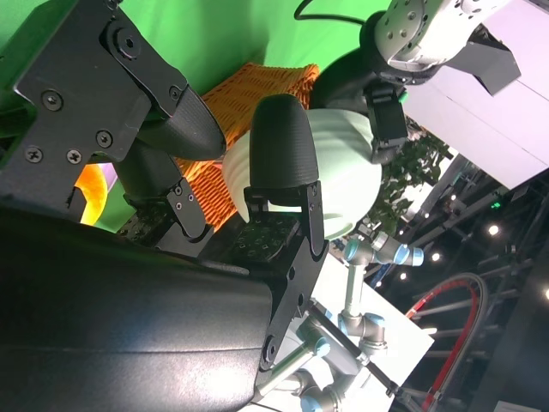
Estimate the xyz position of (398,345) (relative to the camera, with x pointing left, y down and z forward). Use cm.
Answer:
(-70.7, 83.1, 196.0)

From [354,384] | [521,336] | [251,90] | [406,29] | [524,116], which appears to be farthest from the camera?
[521,336]

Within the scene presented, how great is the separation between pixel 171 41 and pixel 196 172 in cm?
13.2

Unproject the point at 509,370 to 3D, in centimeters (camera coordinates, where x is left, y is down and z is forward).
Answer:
(-222.7, 159.8, 318.9)

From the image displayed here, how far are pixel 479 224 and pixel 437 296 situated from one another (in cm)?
135.2

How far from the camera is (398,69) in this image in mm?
304

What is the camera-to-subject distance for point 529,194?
487.1cm

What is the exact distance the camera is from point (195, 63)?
378mm

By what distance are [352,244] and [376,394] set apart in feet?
2.63

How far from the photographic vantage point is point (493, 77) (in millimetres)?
344

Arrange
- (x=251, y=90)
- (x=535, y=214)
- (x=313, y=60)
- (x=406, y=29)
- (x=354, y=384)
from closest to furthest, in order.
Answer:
(x=406, y=29), (x=251, y=90), (x=313, y=60), (x=354, y=384), (x=535, y=214)

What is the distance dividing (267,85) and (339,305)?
186.9 cm

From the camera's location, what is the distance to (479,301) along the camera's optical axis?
4435 mm

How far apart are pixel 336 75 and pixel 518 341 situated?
161.66 inches

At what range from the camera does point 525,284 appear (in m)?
3.86

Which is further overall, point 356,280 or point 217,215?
point 356,280

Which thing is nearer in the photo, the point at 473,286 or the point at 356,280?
the point at 356,280

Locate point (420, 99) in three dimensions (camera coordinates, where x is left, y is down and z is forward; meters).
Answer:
(-1.082, -0.811, 2.529)

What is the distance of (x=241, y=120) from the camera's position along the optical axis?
36.9 cm

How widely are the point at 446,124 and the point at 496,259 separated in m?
3.28

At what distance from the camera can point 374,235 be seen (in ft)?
4.15

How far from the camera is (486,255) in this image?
5028mm

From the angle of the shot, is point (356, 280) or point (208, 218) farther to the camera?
point (356, 280)
